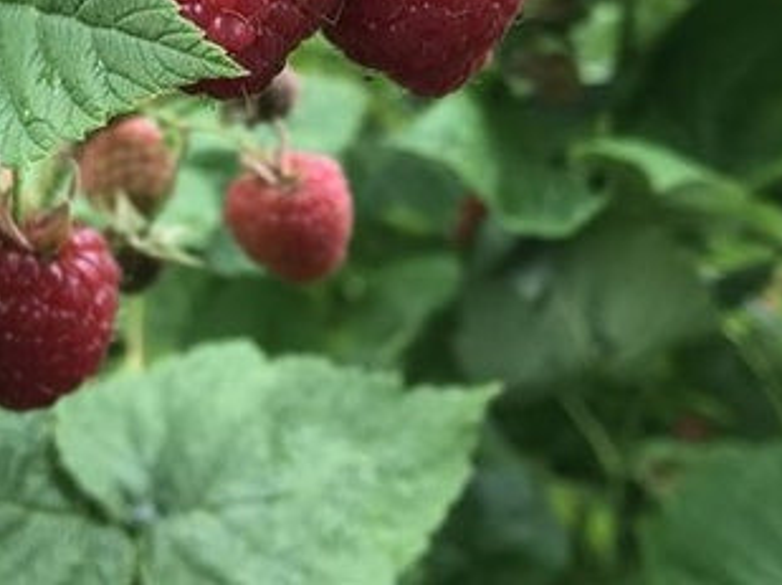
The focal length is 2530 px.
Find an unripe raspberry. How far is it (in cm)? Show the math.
Position in the image: (292, 216)
Endpoints: (244, 173), (342, 262)
Size in pixels = √((342 − 244)² + (262 − 173)²) = 132 px
Actual size ≈ 1.5 cm
Depth = focal length × actual size / size in pixels = 2530 × 1.5 / 132 = 28.8 cm
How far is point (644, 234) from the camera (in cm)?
41.7
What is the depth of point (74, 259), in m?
0.262
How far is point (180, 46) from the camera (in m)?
0.205
